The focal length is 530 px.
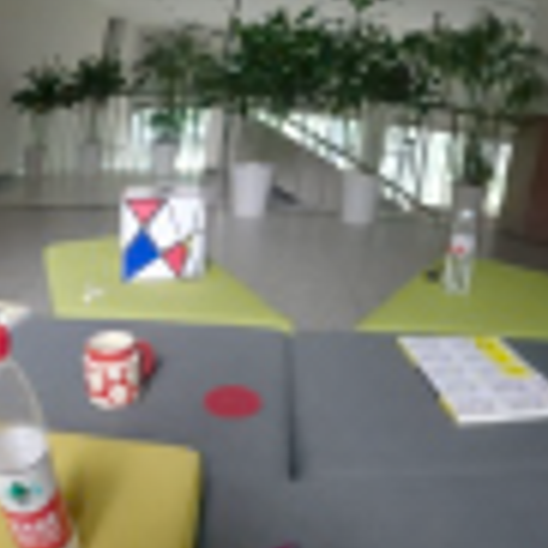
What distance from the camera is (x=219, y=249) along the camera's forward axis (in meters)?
3.31

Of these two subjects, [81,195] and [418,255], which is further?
[81,195]

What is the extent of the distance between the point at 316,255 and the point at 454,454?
2598 millimetres

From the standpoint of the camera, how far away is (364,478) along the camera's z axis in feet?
2.04

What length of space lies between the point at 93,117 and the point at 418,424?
675.4 cm

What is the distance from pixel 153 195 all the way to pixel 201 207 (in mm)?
126

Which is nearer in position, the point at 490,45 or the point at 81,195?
the point at 490,45

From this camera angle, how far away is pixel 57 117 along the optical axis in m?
6.43

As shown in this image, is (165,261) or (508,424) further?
(165,261)

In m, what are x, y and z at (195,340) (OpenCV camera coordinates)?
(-0.155, 0.122, 1.011)

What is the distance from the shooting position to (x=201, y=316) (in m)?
1.12

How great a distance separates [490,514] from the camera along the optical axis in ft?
1.78

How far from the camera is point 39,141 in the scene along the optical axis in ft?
21.32

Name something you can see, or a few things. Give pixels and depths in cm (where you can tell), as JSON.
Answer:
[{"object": "grey table", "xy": [418, 526], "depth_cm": 52.8}, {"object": "red disc", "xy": [231, 400], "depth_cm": 79.3}, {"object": "patterned card", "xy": [484, 382], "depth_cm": 86.1}, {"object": "clear plastic water bottle", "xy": [15, 448]}]

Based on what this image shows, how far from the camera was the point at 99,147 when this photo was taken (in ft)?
21.19

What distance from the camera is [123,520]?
19.29 inches

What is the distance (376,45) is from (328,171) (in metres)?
2.04

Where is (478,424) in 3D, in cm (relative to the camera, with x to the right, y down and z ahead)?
(31.2, 23.2, 74.7)
